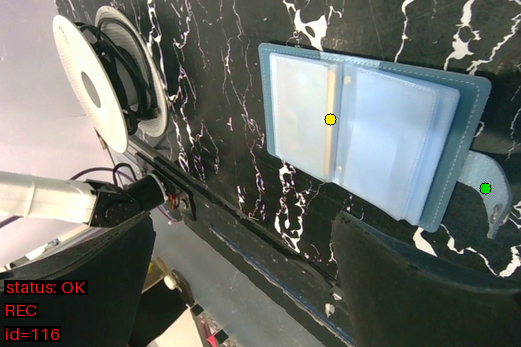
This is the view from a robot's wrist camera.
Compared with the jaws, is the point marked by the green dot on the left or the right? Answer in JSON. {"value": "right"}
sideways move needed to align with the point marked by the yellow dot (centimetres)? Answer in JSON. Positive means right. {"right_cm": 6}
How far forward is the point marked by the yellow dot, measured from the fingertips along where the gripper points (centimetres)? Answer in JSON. {"value_cm": 9}
